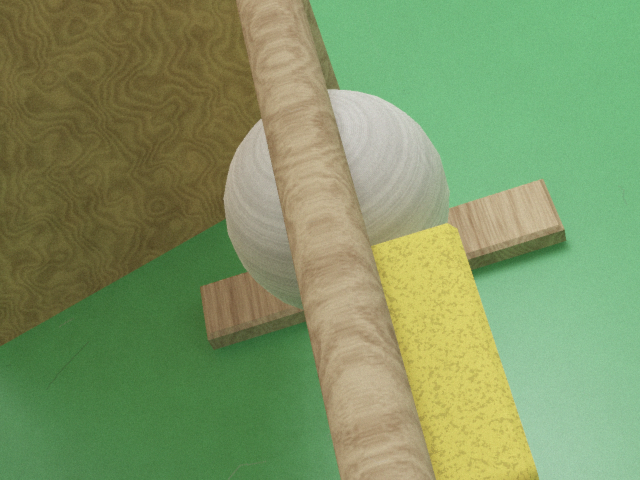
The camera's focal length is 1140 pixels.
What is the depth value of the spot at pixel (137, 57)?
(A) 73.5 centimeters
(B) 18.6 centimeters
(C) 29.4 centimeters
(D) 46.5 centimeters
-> (D)
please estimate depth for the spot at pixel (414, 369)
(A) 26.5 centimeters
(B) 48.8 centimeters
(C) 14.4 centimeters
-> (A)
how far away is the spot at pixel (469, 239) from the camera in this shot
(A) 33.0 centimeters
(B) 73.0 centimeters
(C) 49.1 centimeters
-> (C)
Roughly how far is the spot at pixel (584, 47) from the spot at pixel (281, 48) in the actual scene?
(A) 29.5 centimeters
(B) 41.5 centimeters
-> (A)
